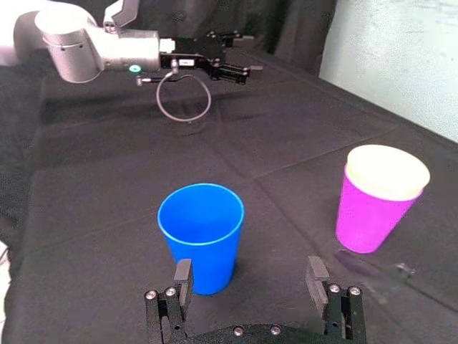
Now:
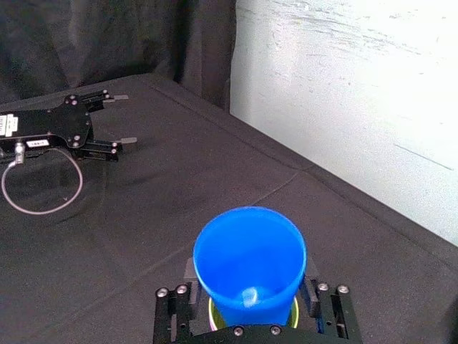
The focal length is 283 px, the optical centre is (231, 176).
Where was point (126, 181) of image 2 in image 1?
[236, 116]
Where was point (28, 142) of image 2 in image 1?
[180, 60]
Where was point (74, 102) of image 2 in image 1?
[213, 36]
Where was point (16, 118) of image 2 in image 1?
[173, 42]
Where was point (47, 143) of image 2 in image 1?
[192, 64]
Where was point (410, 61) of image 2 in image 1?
out of view
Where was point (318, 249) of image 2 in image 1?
hidden
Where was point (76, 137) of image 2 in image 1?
[217, 59]
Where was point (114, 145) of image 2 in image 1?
[245, 69]
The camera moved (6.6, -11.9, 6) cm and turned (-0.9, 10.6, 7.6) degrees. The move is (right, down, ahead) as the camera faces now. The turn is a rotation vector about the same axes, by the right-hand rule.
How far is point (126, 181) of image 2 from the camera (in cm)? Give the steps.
Match in image 1: (236, 116)
Lens distortion: small
Corrected for the turn = (236, 116) rotated by (0.9, -10.6, -7.6) degrees = (175, 114)
Parallax in y = 114 - 181 = -67 px
Pixels from centre = 114 - 176 = -62 px
Depth = (focal length * move down - pixels from centre * move ahead) / parallax = (283 * (-11.9) - (-62) * 6) / (-67) = (-3367.7 - (-372)) / (-67) = -2995.7 / (-67) = 44.7 cm
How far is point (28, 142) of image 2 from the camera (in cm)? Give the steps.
Match in image 1: (180, 60)
Lens distortion: small
Corrected for the turn = (180, 60) rotated by (0.9, -10.6, -7.6) degrees = (106, 60)
Parallax in y = 60 - 142 = -82 px
Pixels from centre = 60 - 176 = -116 px
Depth = (focal length * move down - pixels from centre * move ahead) / parallax = (283 * (-11.9) - (-116) * 6) / (-82) = (-3367.7 - (-696)) / (-82) = -2671.7 / (-82) = 32.6 cm
